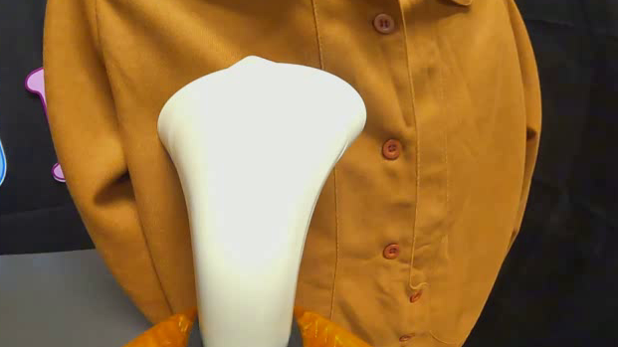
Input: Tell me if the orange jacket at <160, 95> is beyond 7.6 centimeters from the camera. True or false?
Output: true
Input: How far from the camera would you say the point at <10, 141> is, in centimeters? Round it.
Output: Estimated at 51 centimeters.
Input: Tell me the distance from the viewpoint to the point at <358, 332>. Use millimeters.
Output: It's roughly 271 millimeters from the lens.
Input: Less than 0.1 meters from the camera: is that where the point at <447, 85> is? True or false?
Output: false
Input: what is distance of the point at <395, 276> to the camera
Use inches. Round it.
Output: The point at <395, 276> sits about 10 inches away.
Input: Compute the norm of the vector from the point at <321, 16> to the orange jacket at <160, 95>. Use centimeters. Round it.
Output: 11 centimeters
